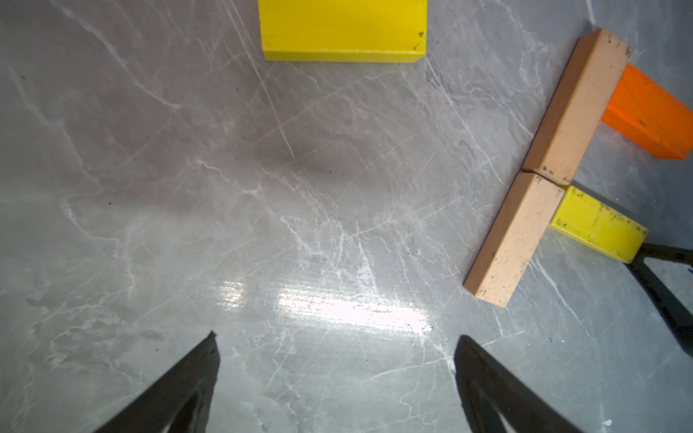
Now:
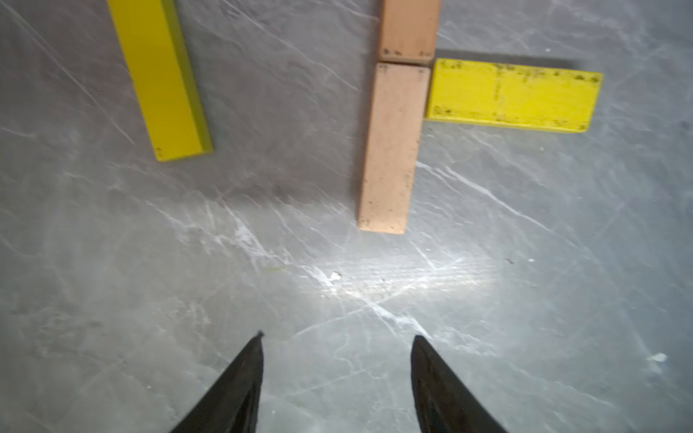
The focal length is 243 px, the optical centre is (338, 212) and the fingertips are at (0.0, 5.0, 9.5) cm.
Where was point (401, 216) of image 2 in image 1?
[508, 293]
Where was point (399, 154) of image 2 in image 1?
[525, 245]
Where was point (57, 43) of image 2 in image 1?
[256, 29]
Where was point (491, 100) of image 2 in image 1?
[590, 226]
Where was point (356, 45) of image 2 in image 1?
[512, 148]
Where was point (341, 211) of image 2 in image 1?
[454, 274]
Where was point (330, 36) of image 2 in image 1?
[497, 133]
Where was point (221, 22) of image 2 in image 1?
[422, 85]
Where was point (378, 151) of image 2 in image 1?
[512, 238]
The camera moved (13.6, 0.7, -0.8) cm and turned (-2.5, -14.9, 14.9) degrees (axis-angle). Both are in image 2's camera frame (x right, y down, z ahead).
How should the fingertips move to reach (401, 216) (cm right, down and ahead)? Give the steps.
Match in image 1: (508, 293)
Lens distortion: small
Corrected for the turn = (508, 293) rotated by (2.5, 14.9, -14.9) degrees = (643, 234)
Parallax in x = 643 - 401 = 242 px
Pixels from centre = 643 - 338 = 305 px
Depth = (focal length · move right - pixels from centre · move ahead) / parallax = (243 · 13.6 - 305 · (-0.8)) / 242 = (3304.8 - (-244)) / 242 = 3548.8 / 242 = 14.7 cm
Right of the camera = (x - centre x) · depth / focal length = (401 - 338) · 14.7 / 243 = 3.8 cm
Down from the camera = (y - centre y) · depth / focal length = (216 - 212) · 14.7 / 243 = 0.2 cm
Offset = (right, down, depth) - fingertips = (3.8, 0.2, 14.7) - (0.0, 5.0, 9.5) = (3.8, -4.8, 5.2) cm
If I closed now, would that point be between the fingertips? no
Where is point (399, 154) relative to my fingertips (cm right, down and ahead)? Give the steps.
Match in image 1: (525, 245)
Lens distortion: small
Corrected for the turn = (525, 245) rotated by (2.5, 14.9, -14.9) degrees = (655, 169)
Parallax in x = 655 - 399 = 256 px
Pixels from centre = 655 - 338 = 317 px
Depth = (focal length · move right - pixels from centre · move ahead) / parallax = (243 · 13.6 - 317 · (-0.8)) / 256 = (3304.8 - (-253.6)) / 256 = 3558.4 / 256 = 13.9 cm
Right of the camera ≈ 3.5 cm
Down from the camera ≈ -3.1 cm
Offset = (right, down, depth) - fingertips = (3.5, -3.1, 13.9) - (0.0, 5.0, 9.5) = (3.5, -8.1, 4.4) cm
If I closed now, would that point be between the fingertips? no
